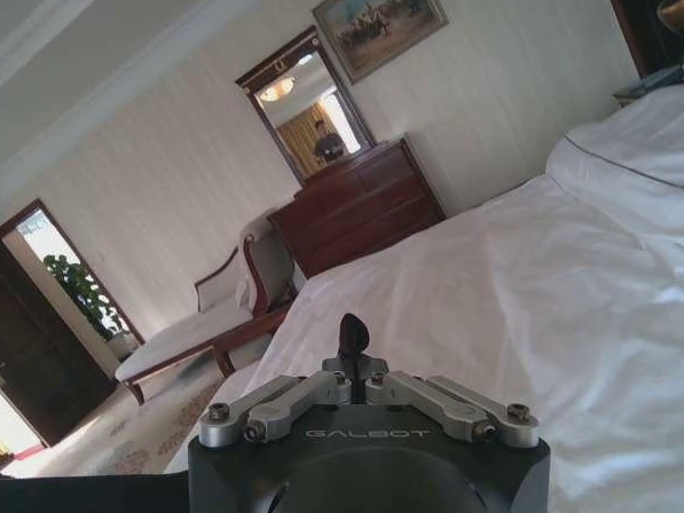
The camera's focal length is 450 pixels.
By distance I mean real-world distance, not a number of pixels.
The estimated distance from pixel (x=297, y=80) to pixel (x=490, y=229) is 258.4 cm.
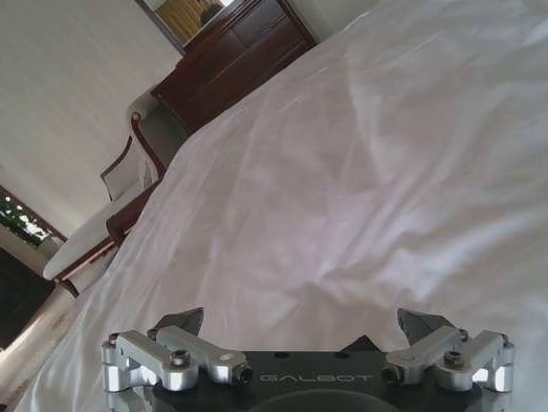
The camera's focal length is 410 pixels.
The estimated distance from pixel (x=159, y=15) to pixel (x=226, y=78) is 80.1 cm.
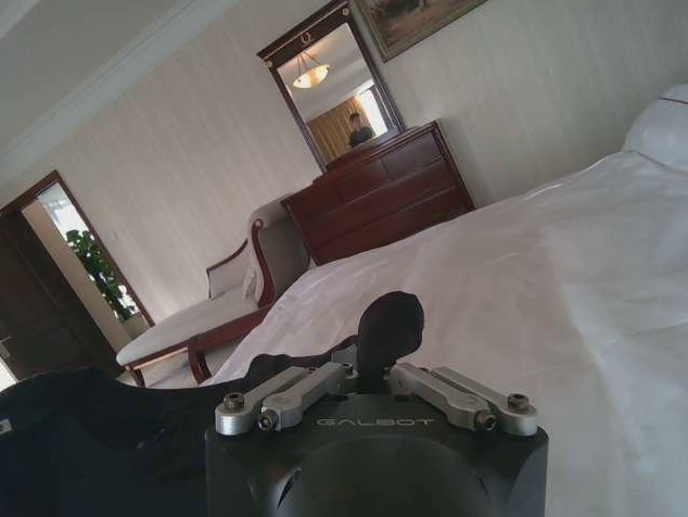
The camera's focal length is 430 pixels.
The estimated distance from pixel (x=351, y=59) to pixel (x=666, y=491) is 309.4 cm.
